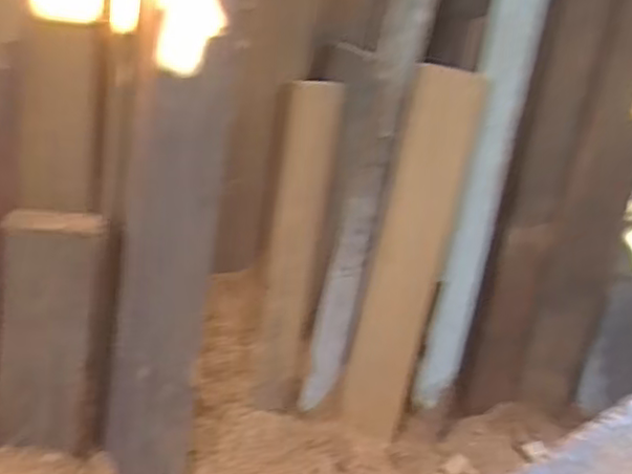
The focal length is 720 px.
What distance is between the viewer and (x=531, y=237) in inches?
53.67

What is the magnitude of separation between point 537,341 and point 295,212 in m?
0.585

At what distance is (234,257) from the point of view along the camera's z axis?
1164 mm

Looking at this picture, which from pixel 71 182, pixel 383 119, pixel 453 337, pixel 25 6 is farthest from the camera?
pixel 453 337

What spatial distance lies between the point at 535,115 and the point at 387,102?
0.301 metres

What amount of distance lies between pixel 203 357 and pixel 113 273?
229mm

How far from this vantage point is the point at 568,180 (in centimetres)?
128.7

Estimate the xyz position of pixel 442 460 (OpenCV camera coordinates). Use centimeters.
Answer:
(24.6, 43.4, 140.6)

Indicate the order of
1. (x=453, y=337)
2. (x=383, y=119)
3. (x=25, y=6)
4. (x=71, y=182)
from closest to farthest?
(x=25, y=6) → (x=71, y=182) → (x=383, y=119) → (x=453, y=337)

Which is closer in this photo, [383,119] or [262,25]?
[262,25]

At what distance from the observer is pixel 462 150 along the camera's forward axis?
1.190m

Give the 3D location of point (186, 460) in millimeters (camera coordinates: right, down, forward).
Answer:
(-209, 361, 1159)

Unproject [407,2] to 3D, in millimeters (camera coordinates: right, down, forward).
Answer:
(142, -365, 1126)

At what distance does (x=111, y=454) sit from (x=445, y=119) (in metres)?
0.739

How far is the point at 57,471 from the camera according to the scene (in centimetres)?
104.9

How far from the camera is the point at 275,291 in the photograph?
119.4 centimetres

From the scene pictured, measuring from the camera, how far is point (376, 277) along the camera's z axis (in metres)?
1.296

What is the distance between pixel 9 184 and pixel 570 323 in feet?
3.392

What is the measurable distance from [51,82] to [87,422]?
0.502 metres

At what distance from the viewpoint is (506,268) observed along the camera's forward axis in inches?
55.26

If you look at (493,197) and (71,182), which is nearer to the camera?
(71,182)

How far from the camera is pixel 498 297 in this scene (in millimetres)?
1420

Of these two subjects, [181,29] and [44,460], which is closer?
[181,29]
